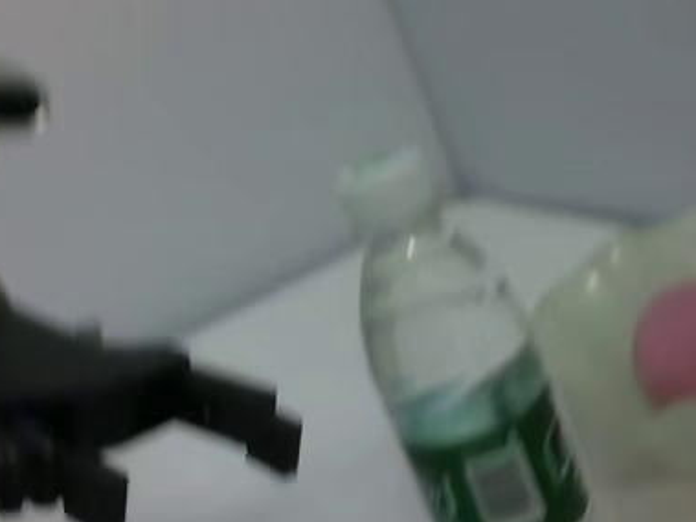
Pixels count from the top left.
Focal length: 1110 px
Along the optical axis, the spot at (322,283) is offset behind the spot at (623,359) by 33 centimetres.
Of the spot at (691,427) and the spot at (491,230), the one in front from the camera's view is the spot at (691,427).
Of the spot at (623,339) and the spot at (414,89), the one nearer the lens is the spot at (623,339).
The distance of the spot at (623,339) from the spot at (445,361) is about 18 centimetres.
The direct distance between the spot at (414,89) and the spot at (491,230) works out to 15 centimetres.
The distance from the camera to the spot at (445,361) is 37 centimetres.
